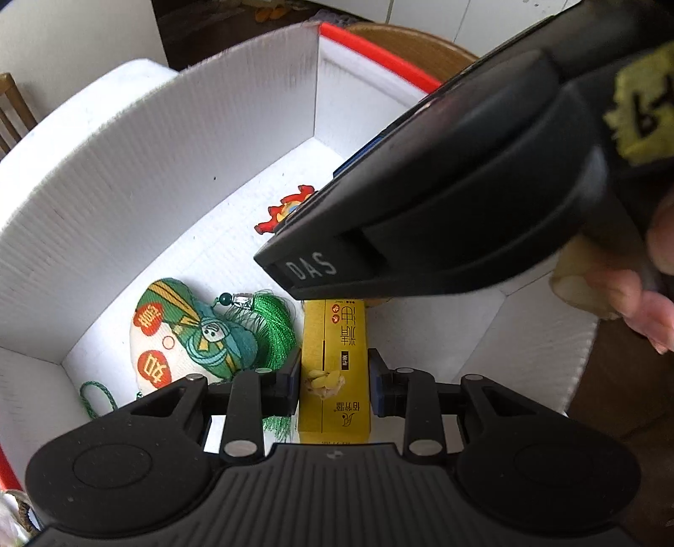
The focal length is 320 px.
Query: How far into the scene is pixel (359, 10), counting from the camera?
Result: 137.3cm.
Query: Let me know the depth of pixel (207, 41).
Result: 150.8cm.
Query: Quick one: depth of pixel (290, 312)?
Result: 19.0cm.
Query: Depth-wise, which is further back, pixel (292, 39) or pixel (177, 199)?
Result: Pixel (177, 199).
